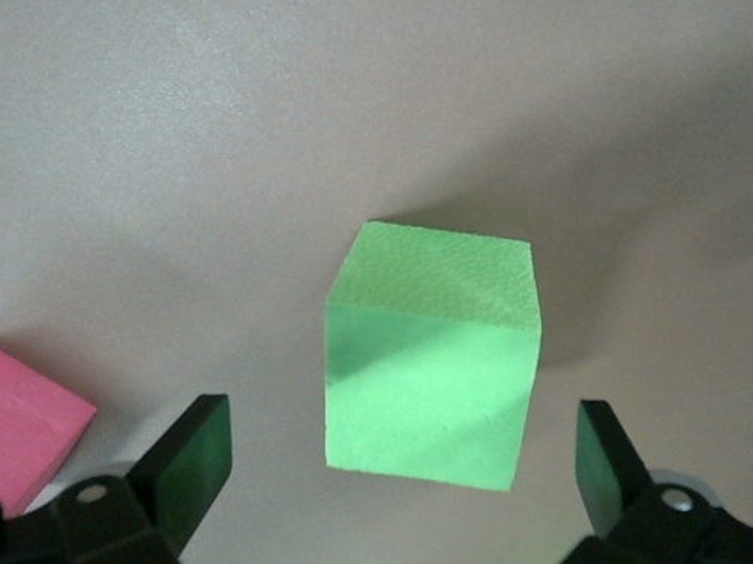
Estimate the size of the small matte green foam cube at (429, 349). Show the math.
Actual size ≈ 7.9 cm
Endpoints: (413, 476), (445, 232)
Size in pixels = sqrt((445 - 413)^2 + (476 - 232)^2) = 246 px
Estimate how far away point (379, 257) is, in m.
0.189
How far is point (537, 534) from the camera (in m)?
0.266
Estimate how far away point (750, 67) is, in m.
0.188
